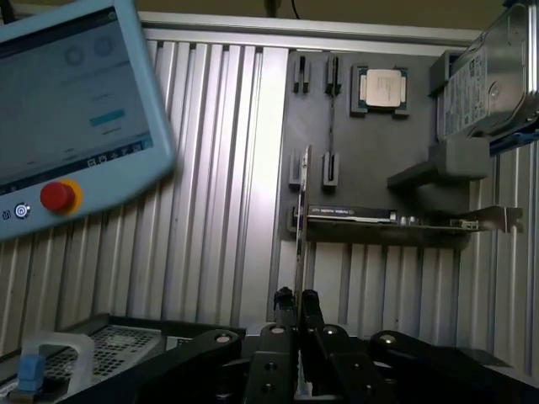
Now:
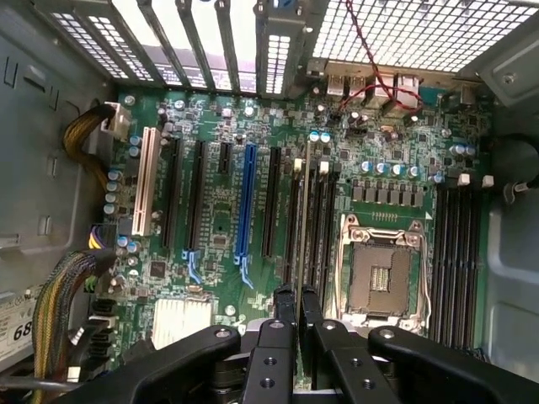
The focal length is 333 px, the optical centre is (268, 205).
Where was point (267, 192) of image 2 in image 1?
out of view
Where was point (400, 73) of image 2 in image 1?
hidden
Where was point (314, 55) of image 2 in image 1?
hidden
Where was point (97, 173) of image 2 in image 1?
out of view
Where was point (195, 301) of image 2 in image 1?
out of view
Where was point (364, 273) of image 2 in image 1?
out of view
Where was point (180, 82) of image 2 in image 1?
hidden
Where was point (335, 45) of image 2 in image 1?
hidden
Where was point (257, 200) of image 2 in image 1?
out of view
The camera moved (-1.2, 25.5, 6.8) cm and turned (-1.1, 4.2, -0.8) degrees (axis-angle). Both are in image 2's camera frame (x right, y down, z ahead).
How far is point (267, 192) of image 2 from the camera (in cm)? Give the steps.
Same point in image 1: out of view, so can't triangulate
Estimated depth ≈ 27.0 cm
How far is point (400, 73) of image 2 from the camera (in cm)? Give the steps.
Same point in image 1: hidden, so can't triangulate
Estimated depth ≈ 25.4 cm
